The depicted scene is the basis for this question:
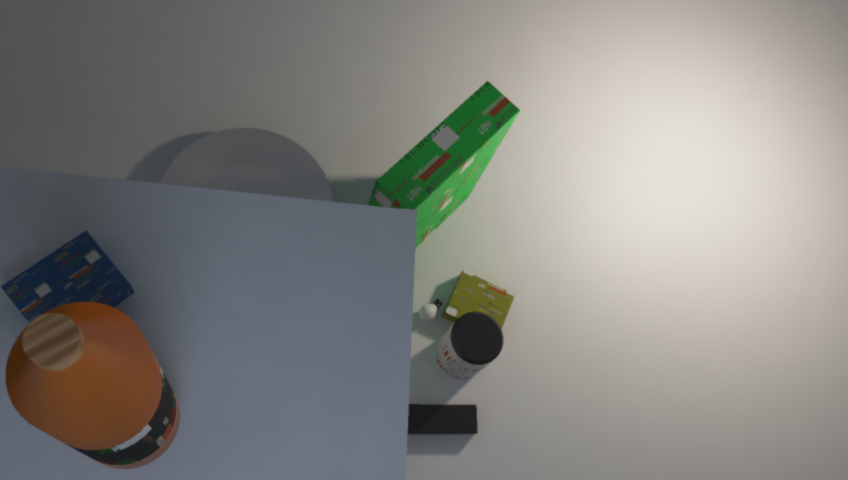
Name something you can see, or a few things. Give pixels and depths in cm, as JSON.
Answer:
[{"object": "can", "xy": [469, 345], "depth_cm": 112.1}]

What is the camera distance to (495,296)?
124.1 centimetres

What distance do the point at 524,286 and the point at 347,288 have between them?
1.667ft

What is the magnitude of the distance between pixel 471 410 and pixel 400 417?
401 mm

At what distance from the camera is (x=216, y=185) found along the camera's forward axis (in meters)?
1.245

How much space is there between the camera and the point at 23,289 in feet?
2.452

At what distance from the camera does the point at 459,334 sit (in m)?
1.124

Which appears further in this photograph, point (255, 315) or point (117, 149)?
point (117, 149)

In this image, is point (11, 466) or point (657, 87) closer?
point (11, 466)

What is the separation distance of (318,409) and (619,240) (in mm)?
712

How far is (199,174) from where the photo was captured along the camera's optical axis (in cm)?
124.1

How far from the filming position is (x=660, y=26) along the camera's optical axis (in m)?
1.510

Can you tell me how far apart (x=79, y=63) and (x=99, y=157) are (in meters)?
0.162

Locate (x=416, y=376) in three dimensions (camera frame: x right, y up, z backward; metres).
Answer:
(-0.011, -0.197, -1.205)

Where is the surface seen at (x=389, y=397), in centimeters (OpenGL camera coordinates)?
(-3.3, -15.2, -80.4)

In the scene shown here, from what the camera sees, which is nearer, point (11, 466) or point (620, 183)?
point (11, 466)

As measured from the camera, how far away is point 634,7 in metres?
1.514

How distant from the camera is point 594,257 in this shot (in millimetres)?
1324
